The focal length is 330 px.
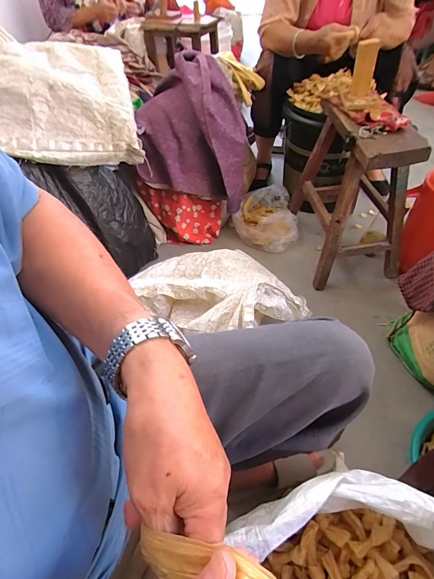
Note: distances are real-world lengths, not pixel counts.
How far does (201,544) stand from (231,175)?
100.0 cm

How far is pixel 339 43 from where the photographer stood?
941mm

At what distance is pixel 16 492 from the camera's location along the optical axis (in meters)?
0.201

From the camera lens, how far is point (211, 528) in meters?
0.201

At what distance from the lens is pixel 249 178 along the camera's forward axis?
133.5cm

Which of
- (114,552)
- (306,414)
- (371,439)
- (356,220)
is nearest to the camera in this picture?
(114,552)

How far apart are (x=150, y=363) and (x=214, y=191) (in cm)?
94.6

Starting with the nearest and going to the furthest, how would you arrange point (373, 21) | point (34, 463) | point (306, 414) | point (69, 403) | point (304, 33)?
point (34, 463) → point (69, 403) → point (306, 414) → point (373, 21) → point (304, 33)

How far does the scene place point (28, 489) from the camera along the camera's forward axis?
0.682ft

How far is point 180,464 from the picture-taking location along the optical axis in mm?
198

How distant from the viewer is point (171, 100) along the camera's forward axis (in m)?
1.019

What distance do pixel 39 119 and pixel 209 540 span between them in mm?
833

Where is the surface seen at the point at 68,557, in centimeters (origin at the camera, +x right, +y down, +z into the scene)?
(-10.1, 18.2, 22.8)

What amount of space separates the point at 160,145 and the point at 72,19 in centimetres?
133.5

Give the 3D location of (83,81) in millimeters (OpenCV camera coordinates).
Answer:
(-318, -495, 798)

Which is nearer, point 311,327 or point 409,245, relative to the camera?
point 311,327

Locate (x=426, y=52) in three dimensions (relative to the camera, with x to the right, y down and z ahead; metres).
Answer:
(1.361, -1.544, 2.179)

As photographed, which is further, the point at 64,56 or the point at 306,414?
the point at 64,56

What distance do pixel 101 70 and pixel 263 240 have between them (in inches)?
26.54

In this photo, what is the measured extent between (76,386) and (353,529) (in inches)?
16.27

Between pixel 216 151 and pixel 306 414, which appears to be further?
pixel 216 151

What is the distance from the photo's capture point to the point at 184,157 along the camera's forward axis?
1.047 m

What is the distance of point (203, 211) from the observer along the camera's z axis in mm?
1206
